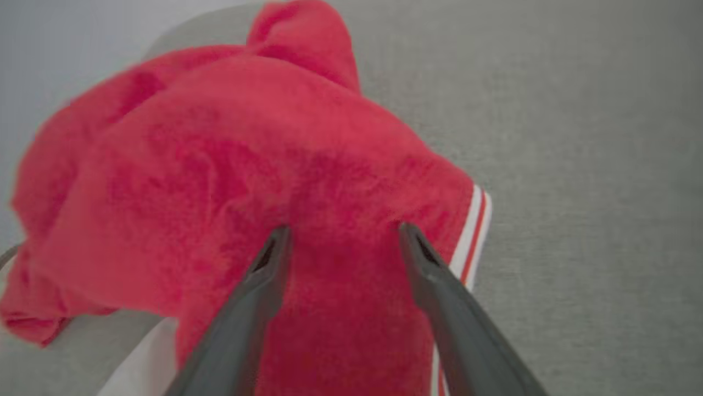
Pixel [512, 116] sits 8.2 inches from the camera.
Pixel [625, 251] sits 5.8 inches from the camera.
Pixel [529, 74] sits 9.1 inches from the camera.
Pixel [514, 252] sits 6.1 inches from the camera.
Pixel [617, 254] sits 5.8 inches from the camera.
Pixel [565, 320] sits 5.4 inches from the camera.
